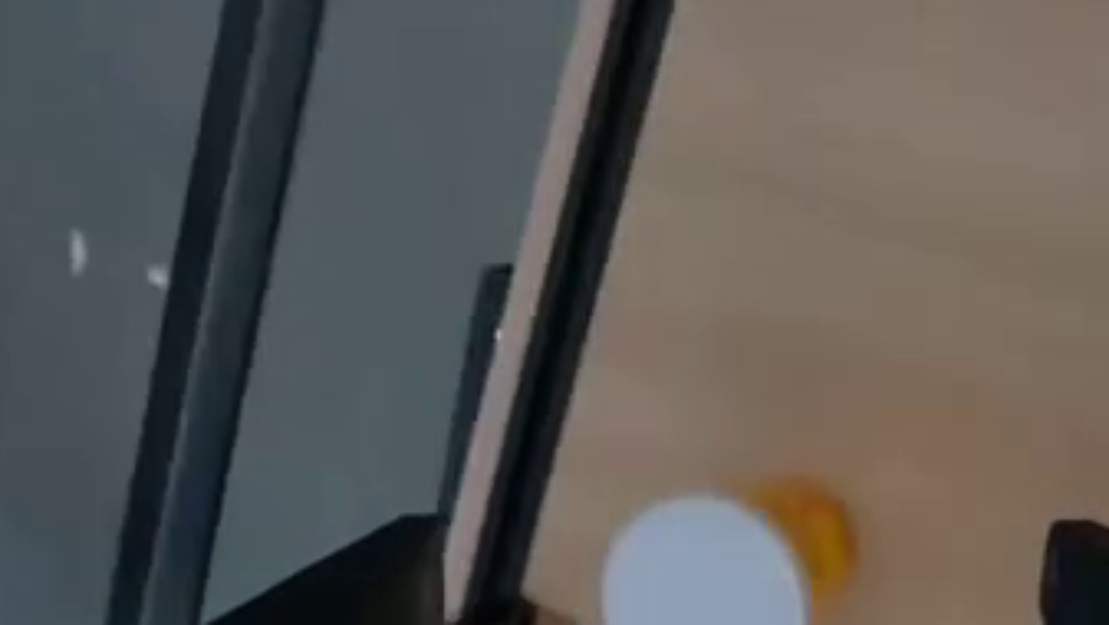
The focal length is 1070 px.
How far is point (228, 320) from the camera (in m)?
1.499
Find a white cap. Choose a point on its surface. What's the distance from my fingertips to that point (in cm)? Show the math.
Where the fingertips would meet: pixel (767, 577), depth ≈ 11.0 cm
White cap: pixel (702, 567), depth ≈ 22.0 cm
Forward = object depth - fingertip depth = 22.0 - 11.0 = 11.0 cm
Right of the fingertips ≈ -0.3 cm
Down from the fingertips ≈ 1.7 cm
Distance = sqrt(forward^2 + right^2 + down^2) = sqrt(11.0^2 + (-0.3)^2 + 1.7^2) = 11.1 cm
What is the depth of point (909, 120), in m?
0.267
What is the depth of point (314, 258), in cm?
143.9
